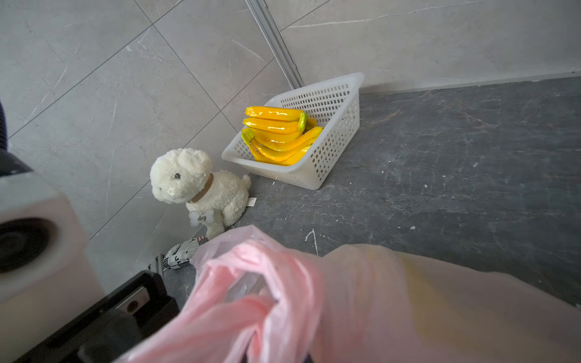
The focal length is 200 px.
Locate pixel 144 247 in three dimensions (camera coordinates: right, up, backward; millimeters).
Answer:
(-407, -185, -612)

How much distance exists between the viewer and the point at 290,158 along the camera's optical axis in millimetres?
450

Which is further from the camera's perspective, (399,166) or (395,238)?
(399,166)

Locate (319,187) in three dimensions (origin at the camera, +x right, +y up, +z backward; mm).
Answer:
(81, -10, -419)

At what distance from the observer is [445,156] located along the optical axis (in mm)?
313

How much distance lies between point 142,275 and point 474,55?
0.571 metres

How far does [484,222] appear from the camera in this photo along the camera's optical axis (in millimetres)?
237

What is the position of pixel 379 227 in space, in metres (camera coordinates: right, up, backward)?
(0.150, -0.063, -0.305)

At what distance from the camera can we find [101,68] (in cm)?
48.0

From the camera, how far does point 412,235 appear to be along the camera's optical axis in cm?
27.1

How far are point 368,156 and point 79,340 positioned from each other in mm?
427

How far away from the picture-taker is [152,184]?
442 millimetres

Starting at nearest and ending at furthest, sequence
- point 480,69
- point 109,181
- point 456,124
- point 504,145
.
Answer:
point 504,145 < point 456,124 < point 480,69 < point 109,181

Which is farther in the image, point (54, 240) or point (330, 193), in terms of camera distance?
point (330, 193)

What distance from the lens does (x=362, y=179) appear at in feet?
1.242

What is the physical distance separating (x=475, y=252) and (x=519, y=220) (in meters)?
0.055

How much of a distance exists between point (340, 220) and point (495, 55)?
37.6cm

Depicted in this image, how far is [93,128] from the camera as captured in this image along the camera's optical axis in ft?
1.624

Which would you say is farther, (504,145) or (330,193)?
(330,193)

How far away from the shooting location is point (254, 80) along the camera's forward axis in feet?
2.238

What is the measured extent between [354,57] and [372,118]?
0.183 metres

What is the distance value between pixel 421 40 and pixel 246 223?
52.0cm

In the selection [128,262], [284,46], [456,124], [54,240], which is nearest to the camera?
[54,240]
